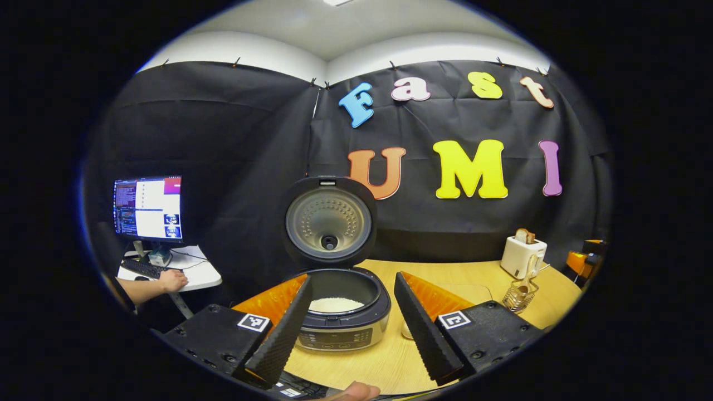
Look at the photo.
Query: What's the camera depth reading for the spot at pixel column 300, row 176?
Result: 1.026 metres or so.
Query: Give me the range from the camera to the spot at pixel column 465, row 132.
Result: Maybe 0.607 metres.
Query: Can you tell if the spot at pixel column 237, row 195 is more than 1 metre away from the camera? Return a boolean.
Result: False
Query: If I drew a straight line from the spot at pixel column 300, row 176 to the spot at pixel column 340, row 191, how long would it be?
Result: It's about 0.746 metres.
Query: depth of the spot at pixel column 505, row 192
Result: Depth: 0.533 metres.
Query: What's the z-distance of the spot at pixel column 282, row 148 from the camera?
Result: Estimated at 0.926 metres.
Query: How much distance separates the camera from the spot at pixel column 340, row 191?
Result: Close to 0.361 metres.
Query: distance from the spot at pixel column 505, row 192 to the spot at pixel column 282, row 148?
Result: 1.162 metres or so.
